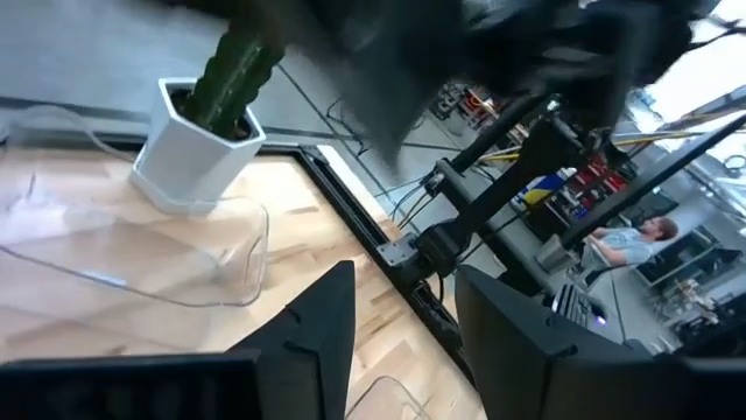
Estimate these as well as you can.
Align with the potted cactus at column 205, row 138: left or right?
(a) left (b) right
a
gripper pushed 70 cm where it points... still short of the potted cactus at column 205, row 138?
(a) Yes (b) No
b
